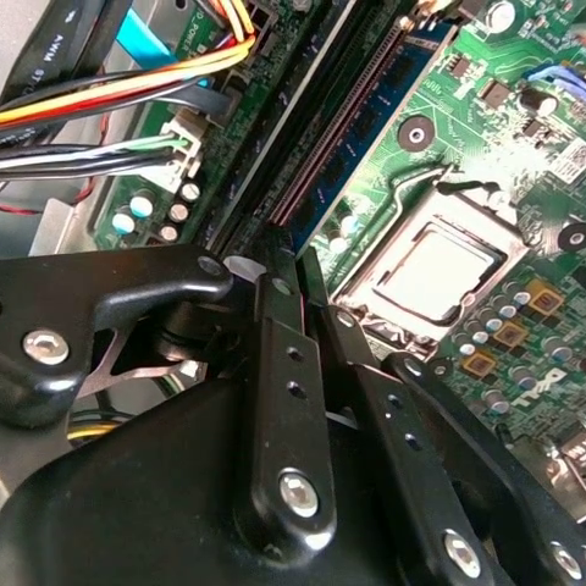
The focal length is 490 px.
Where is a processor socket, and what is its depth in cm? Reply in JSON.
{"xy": [453, 249], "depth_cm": 17.5}
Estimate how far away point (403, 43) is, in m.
0.138
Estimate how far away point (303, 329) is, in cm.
12.0
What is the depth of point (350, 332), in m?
0.127
